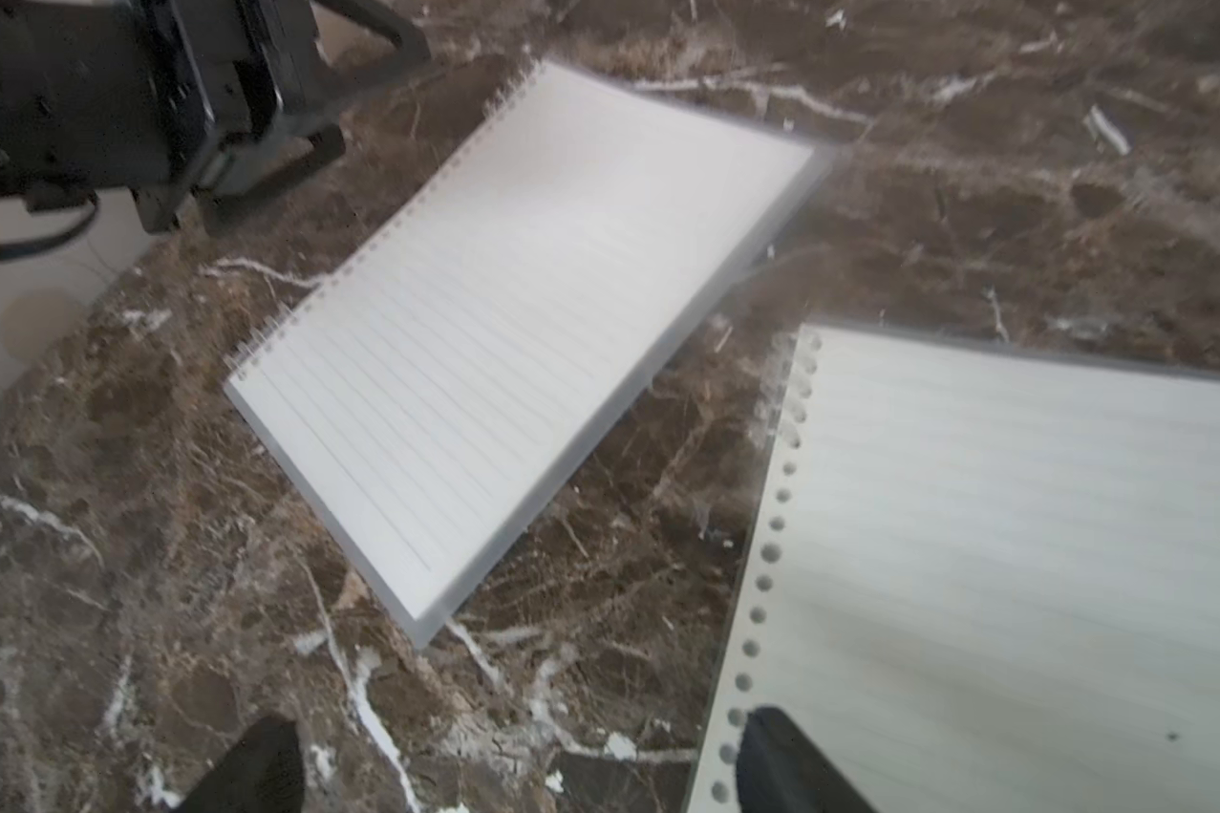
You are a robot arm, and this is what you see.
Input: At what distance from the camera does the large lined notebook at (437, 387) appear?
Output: 29.7 centimeters
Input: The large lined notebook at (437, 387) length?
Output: 26.4 centimeters
